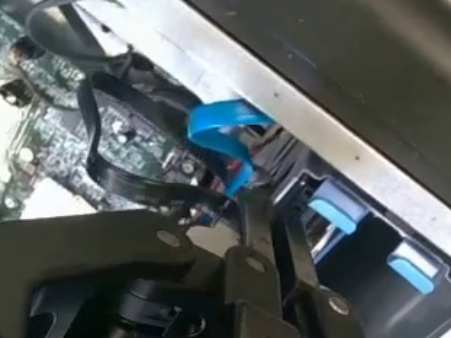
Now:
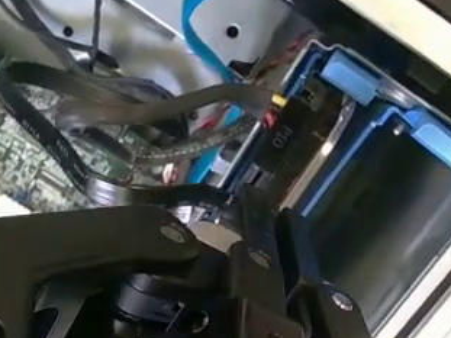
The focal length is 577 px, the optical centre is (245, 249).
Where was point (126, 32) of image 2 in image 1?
hidden
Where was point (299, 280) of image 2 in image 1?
on the gripper
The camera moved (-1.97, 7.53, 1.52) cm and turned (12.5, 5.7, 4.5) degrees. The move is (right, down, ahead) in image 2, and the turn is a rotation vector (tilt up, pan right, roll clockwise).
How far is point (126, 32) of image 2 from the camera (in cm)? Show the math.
Match in image 1: hidden, so can't triangulate
Depth by eye ~ 30.9 cm
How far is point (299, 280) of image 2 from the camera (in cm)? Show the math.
Match in image 1: it moves with the camera, so can't triangulate
Depth by eye ~ 12.7 cm
